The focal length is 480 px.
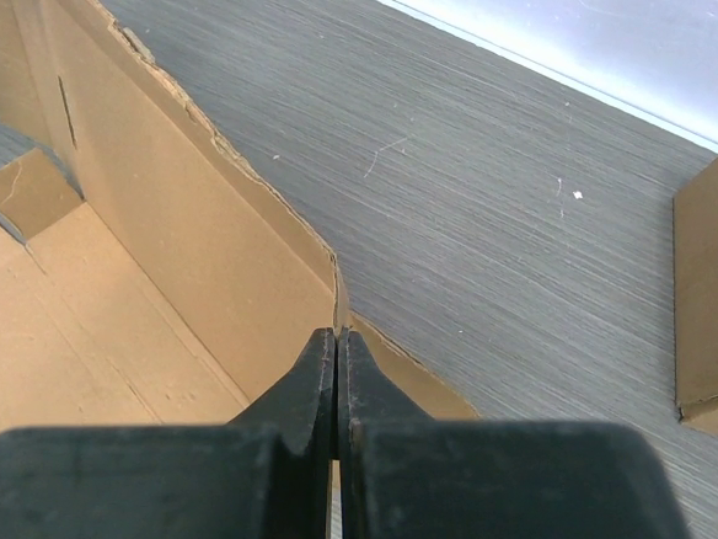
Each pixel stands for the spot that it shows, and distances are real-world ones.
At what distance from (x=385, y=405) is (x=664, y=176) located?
0.443 metres

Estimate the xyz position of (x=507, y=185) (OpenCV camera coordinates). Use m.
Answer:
(0.127, -0.072, 0.420)

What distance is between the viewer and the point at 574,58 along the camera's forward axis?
466 millimetres

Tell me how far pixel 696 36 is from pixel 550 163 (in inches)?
5.70

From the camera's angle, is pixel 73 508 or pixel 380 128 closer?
pixel 73 508

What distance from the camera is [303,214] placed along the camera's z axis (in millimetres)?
403

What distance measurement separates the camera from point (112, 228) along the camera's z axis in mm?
377

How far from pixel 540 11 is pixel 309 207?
28.0 cm

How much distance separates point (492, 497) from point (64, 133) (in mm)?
409

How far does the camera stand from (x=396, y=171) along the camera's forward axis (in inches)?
16.59

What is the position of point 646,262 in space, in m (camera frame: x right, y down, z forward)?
(0.232, -0.005, 0.397)

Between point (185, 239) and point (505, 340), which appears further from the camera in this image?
point (505, 340)

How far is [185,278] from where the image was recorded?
12.55 inches

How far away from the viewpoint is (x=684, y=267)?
14.95 inches

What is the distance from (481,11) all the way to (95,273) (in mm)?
428

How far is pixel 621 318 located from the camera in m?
0.379

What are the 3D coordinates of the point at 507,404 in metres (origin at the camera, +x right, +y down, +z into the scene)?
(0.107, 0.098, 0.351)

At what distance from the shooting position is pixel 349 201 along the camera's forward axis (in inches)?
16.09

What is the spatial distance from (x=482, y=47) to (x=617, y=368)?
32.0 cm

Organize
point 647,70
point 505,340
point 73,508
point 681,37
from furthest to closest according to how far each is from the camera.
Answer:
point 647,70 > point 681,37 > point 505,340 > point 73,508

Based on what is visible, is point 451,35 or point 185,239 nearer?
point 185,239

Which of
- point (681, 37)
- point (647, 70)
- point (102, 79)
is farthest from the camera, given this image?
point (647, 70)

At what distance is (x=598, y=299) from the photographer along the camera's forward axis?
0.384 m
